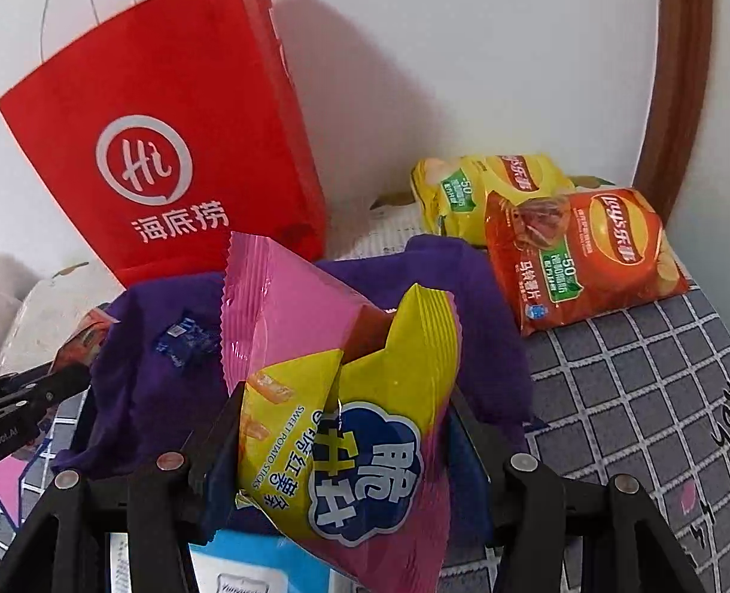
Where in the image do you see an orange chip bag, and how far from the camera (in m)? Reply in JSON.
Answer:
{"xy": [580, 260], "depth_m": 0.249}

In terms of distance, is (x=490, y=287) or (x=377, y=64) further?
(x=377, y=64)

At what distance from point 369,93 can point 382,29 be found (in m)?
0.070

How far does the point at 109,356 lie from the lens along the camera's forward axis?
268 mm

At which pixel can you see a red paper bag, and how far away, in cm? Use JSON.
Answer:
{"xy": [161, 140], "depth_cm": 21.7}

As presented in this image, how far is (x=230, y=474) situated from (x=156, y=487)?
22 mm

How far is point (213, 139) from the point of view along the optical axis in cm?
22.6

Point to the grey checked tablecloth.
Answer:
(669, 398)

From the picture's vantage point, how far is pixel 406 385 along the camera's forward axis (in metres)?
0.093

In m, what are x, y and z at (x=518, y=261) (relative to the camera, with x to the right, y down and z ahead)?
(0.114, -0.026, 0.256)

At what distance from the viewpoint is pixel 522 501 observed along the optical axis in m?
0.065

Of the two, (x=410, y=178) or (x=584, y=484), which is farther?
(x=410, y=178)

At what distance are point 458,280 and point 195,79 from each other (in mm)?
233

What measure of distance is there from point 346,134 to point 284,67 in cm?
11.5

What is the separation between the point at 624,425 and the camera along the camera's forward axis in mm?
202

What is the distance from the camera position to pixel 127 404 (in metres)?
0.258

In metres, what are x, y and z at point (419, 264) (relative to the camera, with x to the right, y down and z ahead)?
(0.043, -0.025, 0.287)

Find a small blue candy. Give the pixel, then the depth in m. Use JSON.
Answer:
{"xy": [185, 338], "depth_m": 0.281}

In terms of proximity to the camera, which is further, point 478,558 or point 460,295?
point 460,295

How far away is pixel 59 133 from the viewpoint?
189 mm

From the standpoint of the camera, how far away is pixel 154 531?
5.0 cm

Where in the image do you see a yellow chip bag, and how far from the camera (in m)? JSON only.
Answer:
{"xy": [484, 188], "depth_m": 0.311}
